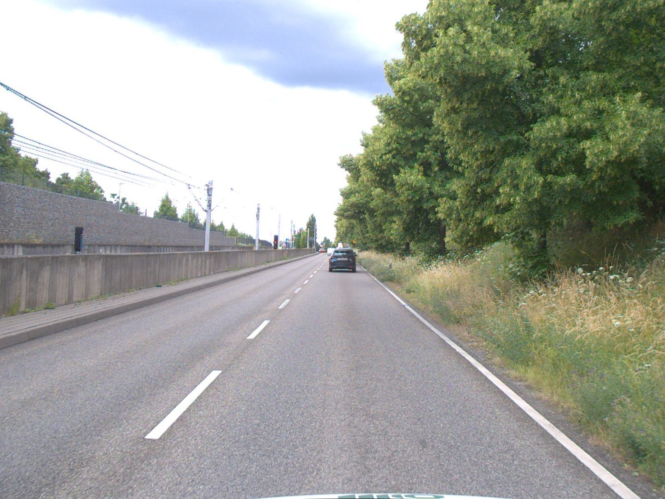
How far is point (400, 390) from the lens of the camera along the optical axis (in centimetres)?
733

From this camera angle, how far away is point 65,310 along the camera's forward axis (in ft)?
45.6

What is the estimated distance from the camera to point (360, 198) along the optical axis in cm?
4281

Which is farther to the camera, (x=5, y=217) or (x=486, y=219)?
(x=5, y=217)

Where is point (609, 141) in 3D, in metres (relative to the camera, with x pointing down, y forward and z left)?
(-1.77, 11.36, -4.76)

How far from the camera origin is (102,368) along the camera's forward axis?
842cm

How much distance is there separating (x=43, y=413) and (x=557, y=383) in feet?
17.4

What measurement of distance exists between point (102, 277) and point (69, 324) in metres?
4.70

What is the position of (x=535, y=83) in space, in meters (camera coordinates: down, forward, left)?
(-3.28, 13.72, -4.20)

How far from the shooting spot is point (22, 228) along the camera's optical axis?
109 ft

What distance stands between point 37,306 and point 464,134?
897cm

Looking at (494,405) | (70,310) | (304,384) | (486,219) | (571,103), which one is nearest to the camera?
(494,405)

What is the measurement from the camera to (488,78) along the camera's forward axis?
12.1 meters

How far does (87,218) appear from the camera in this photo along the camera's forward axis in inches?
1638

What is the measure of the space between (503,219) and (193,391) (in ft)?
25.2

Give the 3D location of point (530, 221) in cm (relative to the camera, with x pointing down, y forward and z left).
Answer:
(-50, 1238, -370)

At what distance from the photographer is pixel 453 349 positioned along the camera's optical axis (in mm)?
10394

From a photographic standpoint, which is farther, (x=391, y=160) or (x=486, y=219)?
(x=391, y=160)

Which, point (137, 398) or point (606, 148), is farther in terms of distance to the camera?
point (606, 148)

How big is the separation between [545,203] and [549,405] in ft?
20.5

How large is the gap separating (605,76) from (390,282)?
1865 cm

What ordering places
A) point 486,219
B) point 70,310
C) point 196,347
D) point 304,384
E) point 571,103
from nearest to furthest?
1. point 304,384
2. point 196,347
3. point 571,103
4. point 70,310
5. point 486,219

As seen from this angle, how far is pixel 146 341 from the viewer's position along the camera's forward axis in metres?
11.1
